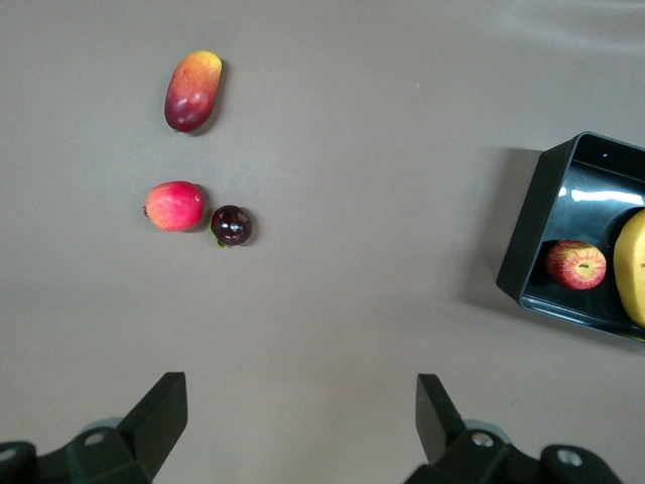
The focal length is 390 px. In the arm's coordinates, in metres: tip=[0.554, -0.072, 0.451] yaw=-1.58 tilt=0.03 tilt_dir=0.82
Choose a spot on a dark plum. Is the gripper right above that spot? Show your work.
Dark plum: at (232, 226)
Spot straight below the gripper: (326, 266)
Offset right in the picture ≈ -0.135 m
Offset up in the picture ≈ 0.068 m
Picture right, in the arm's axes = (cos(yaw), sin(yaw)) = (cos(-1.58), sin(-1.58)) = (-0.009, -1.000)
Picture up, in the arm's axes = (-sin(yaw), cos(yaw)) = (1.000, -0.009)
Move = offset right · picture right + offset up · picture up = -0.135 · (-0.009, -1.000) + 0.068 · (1.000, -0.009) = (0.069, 0.134) m
New position = tip + move = (0.554, -0.072) + (0.069, 0.134) = (0.623, 0.062) m
Length of the move = √(0.069² + 0.134²) = 0.151 m
Lined up (within 0.02 m)? 0.151 ≥ 0.02, so no
